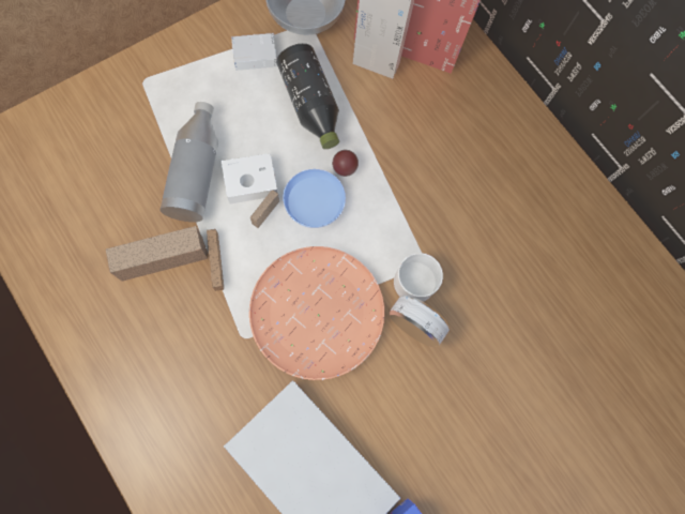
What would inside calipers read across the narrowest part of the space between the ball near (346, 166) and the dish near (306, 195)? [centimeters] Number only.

0.7

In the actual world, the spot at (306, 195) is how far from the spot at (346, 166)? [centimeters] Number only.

7.9

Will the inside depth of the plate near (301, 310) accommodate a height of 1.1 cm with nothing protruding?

yes

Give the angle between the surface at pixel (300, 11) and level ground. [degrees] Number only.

0

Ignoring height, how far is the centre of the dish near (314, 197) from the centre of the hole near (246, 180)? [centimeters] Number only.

10.7

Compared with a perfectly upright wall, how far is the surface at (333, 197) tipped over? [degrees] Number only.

89

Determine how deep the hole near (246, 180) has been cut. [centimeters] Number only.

2.6

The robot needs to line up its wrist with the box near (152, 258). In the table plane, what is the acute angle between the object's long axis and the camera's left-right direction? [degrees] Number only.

16

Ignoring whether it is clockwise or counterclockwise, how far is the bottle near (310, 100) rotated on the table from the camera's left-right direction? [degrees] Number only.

69

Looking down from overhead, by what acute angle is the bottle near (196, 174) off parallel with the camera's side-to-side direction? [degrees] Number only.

83

